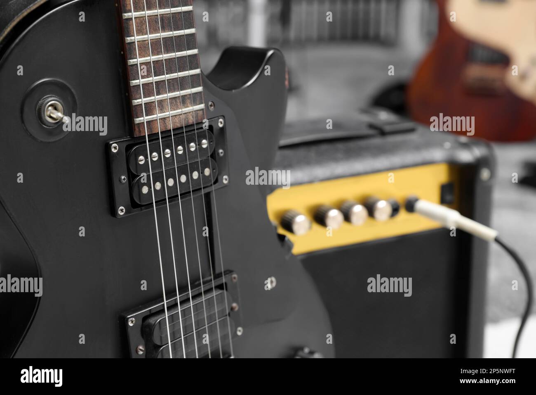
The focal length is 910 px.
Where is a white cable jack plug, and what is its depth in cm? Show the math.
Position in the image: (450, 217)
Edges: (407, 200), (496, 237)
Apparent size = sqrt((496 - 407)**2 + (237 - 200)**2) = 96 px
Actual size ~ 8.9 cm
Depth = focal length * actual size / apparent size = 910 * 8.9 / 96 = 84.4 cm
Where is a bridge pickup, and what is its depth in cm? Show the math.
Position in the image: (188, 324)
Edges: (129, 343), (237, 305)
Apparent size = sqrt((237 - 129)**2 + (343 - 305)**2) = 114 px
Actual size ~ 9.1 cm
Depth = focal length * actual size / apparent size = 910 * 9.1 / 114 = 72.6 cm
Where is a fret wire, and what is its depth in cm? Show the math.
Position in the image: (171, 113)
Edges: (134, 121), (204, 106)
Apparent size = sqrt((204 - 134)**2 + (121 - 106)**2) = 72 px
Actual size ~ 5.5 cm
Depth = focal length * actual size / apparent size = 910 * 5.5 / 72 = 69.5 cm
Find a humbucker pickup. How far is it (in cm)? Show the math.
Position in the image: (167, 166)
Edges: (111, 185), (226, 146)
Apparent size = sqrt((226 - 111)**2 + (185 - 146)**2) = 121 px
Actual size ~ 9.2 cm
Depth = focal length * actual size / apparent size = 910 * 9.2 / 121 = 69.2 cm
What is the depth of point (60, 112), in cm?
63.4
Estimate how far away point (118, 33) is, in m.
0.653
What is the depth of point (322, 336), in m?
0.816
